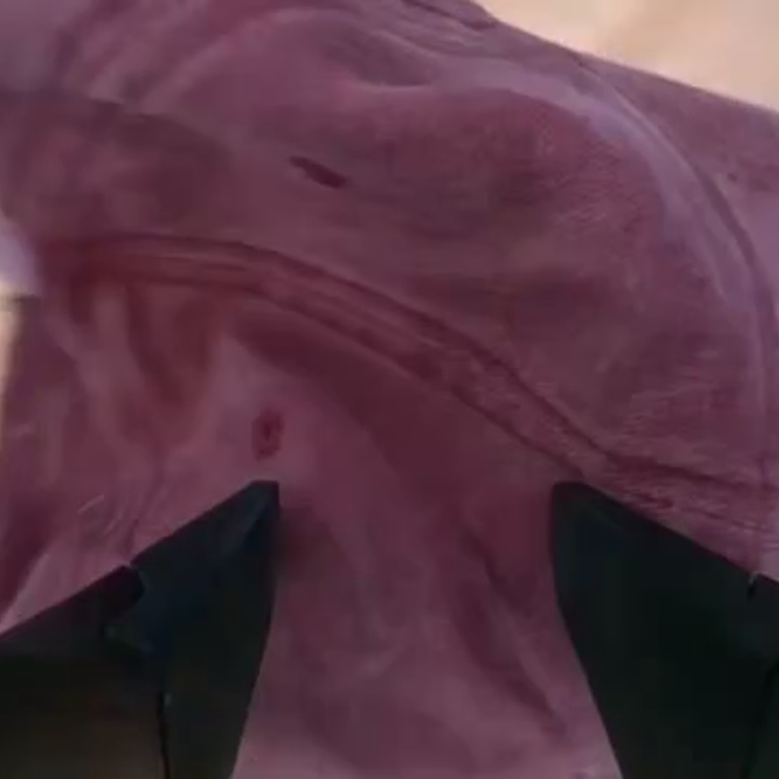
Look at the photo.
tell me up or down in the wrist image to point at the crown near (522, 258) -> Up
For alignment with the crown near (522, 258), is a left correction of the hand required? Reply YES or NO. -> NO
